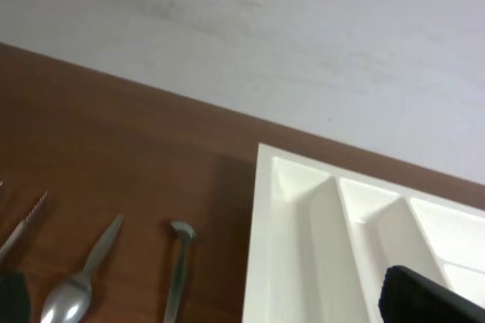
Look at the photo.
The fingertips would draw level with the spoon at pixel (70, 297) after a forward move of 11.7 centimeters.
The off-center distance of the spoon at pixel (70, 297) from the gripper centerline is 9.5 centimeters left.
